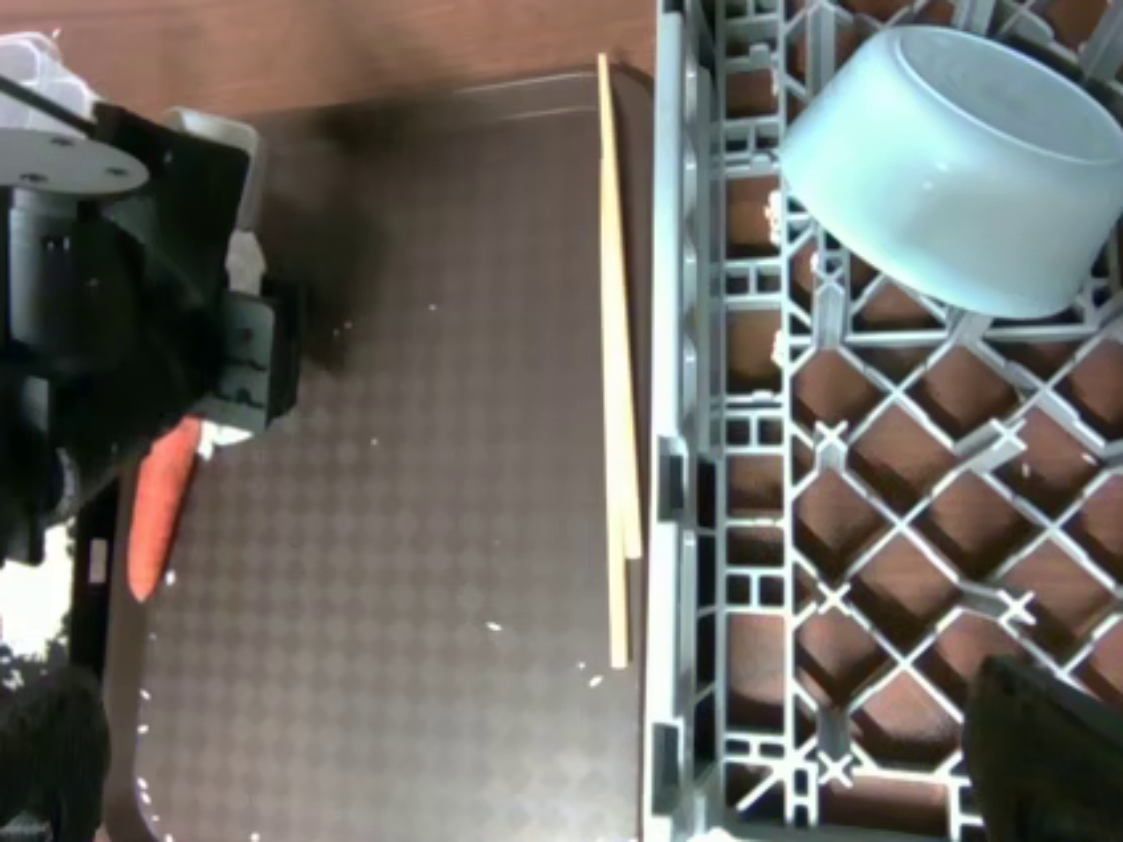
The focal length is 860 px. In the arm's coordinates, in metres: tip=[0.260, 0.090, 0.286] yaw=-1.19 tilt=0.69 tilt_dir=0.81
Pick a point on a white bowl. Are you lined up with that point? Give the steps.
White bowl: pixel (957, 160)
Going straight down, the gripper lands at: (753, 621)
Error right in the image ≈ 0.076 m
Error up in the image ≈ 0.142 m
Image right, in the arm's axes = (cos(yaw), sin(yaw)) = (cos(-1.19), sin(-1.19)) = (0.372, -0.928)
Image up, in the arm's axes = (-sin(yaw), cos(yaw)) = (0.928, 0.372)
Move = error right · image right + error up · image up = 0.076 · (0.372, -0.928) + 0.142 · (0.928, 0.372) = (0.160, -0.018) m
Target = tip + move = (0.260, 0.090) + (0.160, -0.018) = (0.420, 0.072) m
Length of the move = √(0.160² + (-0.018)²) = 0.161 m
Lined up (within 0.02 m)? 0.161 ≥ 0.02, so no
